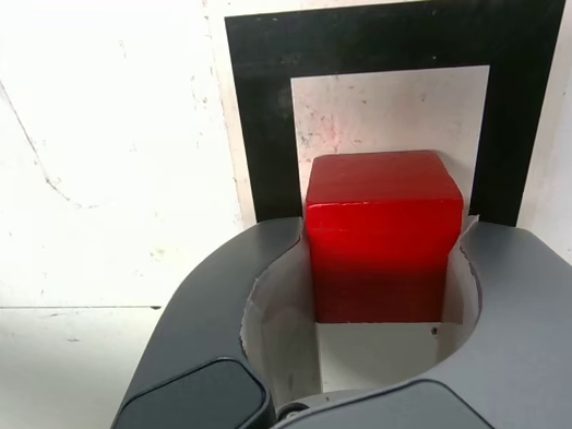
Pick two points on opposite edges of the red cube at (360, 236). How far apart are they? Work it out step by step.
True size ≈ 3.8 cm
Edge pixels: (308, 238), (458, 235)
Size in pixels = √((458 − 308)² + (238 − 235)²) = 150 px
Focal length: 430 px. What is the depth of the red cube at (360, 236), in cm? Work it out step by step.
Distance from the camera = focal length × true size ÷ size in pixels = 430 × 3.8 ÷ 150 = 10.9 cm
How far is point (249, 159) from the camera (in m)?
0.150
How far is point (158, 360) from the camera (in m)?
0.077
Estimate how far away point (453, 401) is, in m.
0.060
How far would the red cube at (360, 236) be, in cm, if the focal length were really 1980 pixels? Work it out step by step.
Distance from the camera = focal length × true size ÷ size in pixels = 1980 × 3.8 ÷ 150 = 50.2 cm
